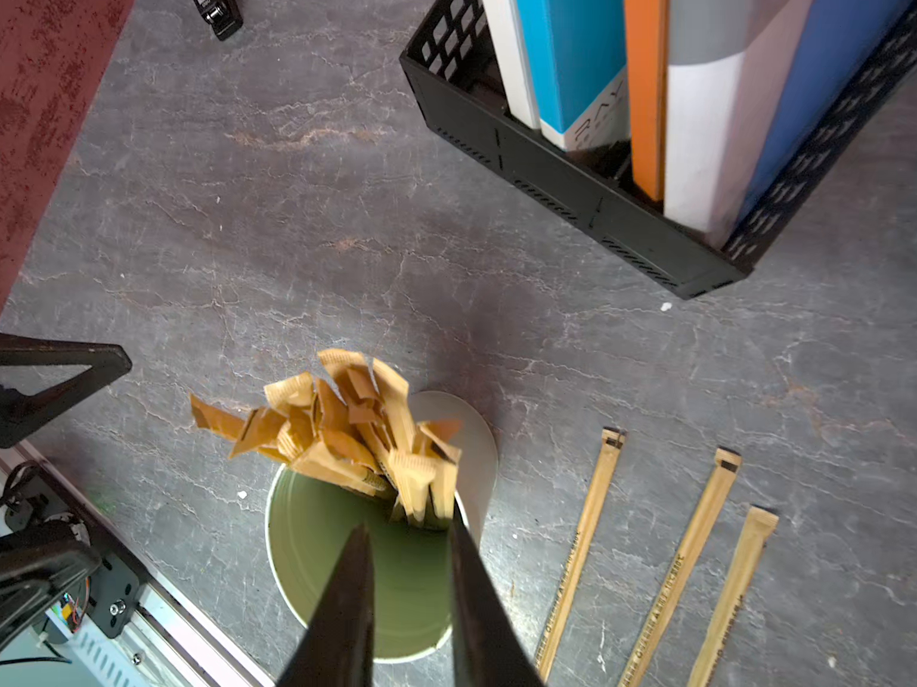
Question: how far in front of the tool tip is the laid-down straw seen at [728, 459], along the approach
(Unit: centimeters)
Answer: Roughly 15.1 cm ahead of the tips.

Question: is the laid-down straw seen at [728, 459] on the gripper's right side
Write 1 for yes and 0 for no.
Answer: 1

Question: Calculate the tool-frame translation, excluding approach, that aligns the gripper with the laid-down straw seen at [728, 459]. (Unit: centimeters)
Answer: The gripper should go 21.9 cm to the right and 11.8 cm down.

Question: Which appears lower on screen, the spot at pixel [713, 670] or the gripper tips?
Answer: In the image, the spot at pixel [713, 670] appears lower than the gripper tips.

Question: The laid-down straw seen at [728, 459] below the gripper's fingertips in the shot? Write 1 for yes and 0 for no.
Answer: 0.

